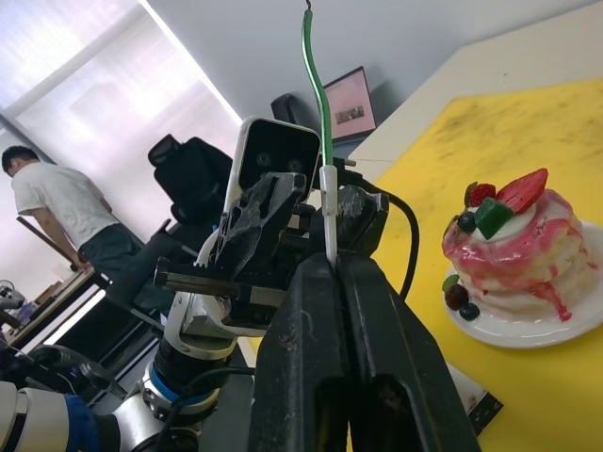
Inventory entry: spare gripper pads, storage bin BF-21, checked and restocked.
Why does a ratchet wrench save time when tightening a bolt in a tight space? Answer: It lets you swing the handle back without lifting the wrench off the bolt.
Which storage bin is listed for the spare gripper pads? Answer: Bin BF-21
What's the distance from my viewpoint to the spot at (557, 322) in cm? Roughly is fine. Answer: Around 23 cm
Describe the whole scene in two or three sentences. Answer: A black gripper in the foreground holds a thin green-and-white item, with another robot arm facing it from across the workspace. To the right, a cake with pink topping and fruit sits on a white plate on a yellow surface. In the tilted background, a person in a white shirt stands near an office chair and bright windows.
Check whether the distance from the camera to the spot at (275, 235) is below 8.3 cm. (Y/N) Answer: N
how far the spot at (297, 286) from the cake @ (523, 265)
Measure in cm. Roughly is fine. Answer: Around 20 cm
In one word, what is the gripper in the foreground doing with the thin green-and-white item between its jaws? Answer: Holding
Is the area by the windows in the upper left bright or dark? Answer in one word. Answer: Bright
